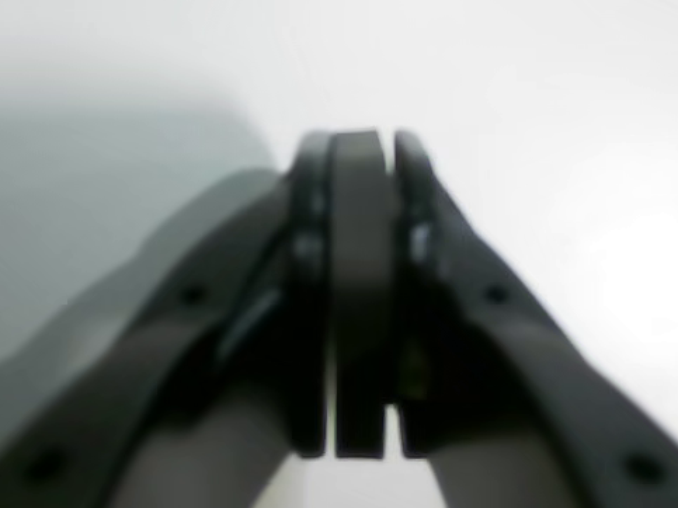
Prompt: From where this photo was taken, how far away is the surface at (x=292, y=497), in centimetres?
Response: About 13.8 centimetres

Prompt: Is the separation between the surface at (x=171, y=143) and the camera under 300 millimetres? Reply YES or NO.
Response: YES

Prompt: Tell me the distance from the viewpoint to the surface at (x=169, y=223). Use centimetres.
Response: About 13.1 centimetres

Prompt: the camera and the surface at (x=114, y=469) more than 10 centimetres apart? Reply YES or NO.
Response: NO

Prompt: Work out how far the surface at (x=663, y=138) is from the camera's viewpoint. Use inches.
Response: About 5.6 inches

